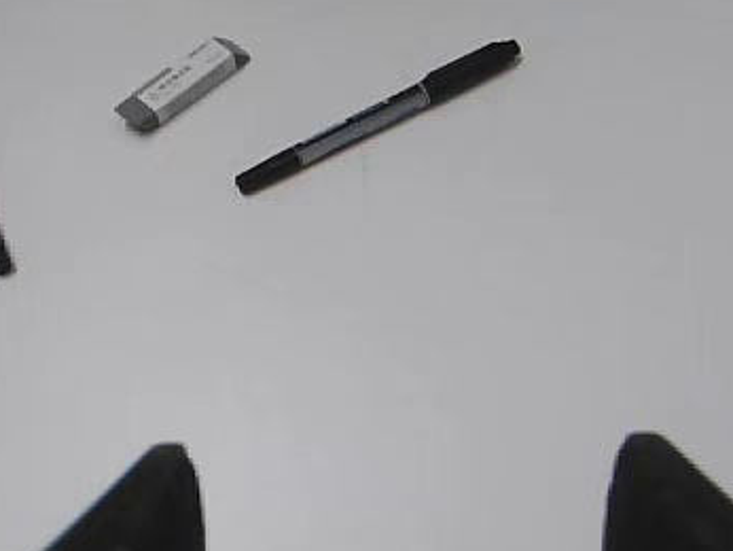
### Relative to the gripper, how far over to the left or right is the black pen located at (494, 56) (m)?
right by 0.045 meters

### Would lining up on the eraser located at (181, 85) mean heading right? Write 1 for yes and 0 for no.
0

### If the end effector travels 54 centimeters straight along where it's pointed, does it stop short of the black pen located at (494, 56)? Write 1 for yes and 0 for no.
0

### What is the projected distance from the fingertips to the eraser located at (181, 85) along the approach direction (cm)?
34.9 centimeters

